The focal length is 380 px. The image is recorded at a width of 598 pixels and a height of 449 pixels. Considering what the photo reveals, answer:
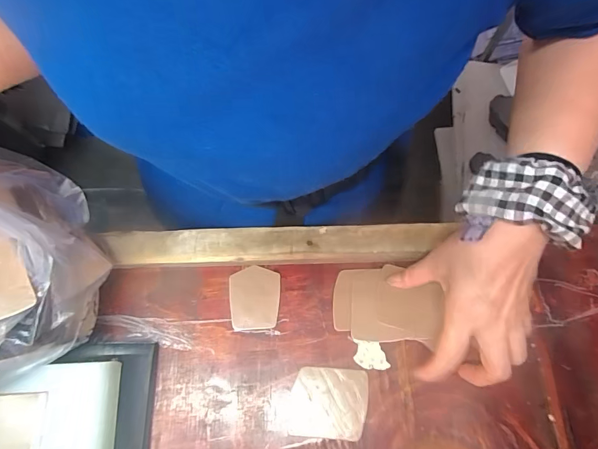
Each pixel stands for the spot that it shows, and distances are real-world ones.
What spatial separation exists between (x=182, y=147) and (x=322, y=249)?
0.175m

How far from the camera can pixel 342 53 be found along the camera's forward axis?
0.181 m

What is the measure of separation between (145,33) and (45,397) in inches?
11.40

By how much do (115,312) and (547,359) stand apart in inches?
16.16

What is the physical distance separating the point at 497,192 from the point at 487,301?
0.271 feet

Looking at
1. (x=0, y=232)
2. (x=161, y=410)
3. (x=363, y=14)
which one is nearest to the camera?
(x=363, y=14)

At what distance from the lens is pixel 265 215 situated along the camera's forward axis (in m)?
0.363

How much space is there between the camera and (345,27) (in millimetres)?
174

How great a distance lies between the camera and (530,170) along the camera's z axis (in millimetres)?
264

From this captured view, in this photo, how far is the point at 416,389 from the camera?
0.340 metres

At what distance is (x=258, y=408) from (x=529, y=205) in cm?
27.4

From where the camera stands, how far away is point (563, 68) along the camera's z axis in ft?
0.928

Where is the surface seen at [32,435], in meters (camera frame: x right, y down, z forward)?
(-0.205, 0.162, 0.293)

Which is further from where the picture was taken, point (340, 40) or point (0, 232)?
point (0, 232)

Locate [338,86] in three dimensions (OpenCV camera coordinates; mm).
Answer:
(20, -69, 191)

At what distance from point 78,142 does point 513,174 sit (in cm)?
144.7

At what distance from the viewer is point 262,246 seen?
1.194 ft

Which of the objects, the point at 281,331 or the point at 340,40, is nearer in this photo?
the point at 340,40

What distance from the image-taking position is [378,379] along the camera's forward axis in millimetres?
346

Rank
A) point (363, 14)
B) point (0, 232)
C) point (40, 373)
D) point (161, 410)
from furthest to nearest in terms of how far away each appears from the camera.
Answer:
point (161, 410), point (40, 373), point (0, 232), point (363, 14)

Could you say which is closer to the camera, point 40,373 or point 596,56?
point 596,56

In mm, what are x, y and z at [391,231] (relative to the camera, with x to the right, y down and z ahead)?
(89, 7, 366)

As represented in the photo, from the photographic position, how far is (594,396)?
0.339 meters
